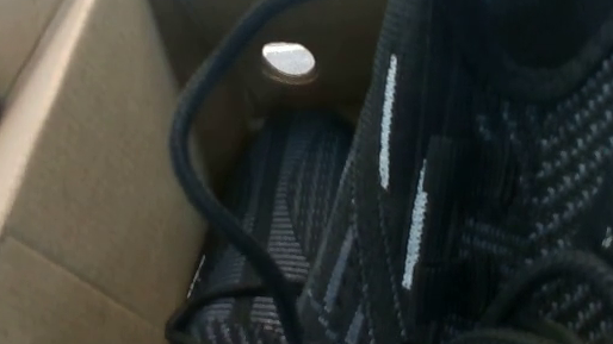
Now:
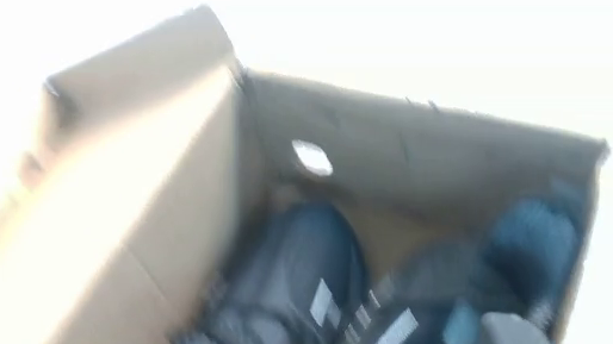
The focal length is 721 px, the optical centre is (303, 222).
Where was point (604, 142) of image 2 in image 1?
out of view
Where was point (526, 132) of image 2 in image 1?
out of view
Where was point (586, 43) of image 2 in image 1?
out of view
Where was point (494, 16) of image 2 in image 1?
out of view
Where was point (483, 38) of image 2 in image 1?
out of view
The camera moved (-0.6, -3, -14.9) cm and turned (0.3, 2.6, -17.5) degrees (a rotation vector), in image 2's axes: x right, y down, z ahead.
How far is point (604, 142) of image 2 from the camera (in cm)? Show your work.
Same point in image 1: out of view, so can't triangulate
Depth ~ 34.5 cm
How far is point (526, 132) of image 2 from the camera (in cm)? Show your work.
Same point in image 1: out of view, so can't triangulate
Depth ~ 36.2 cm
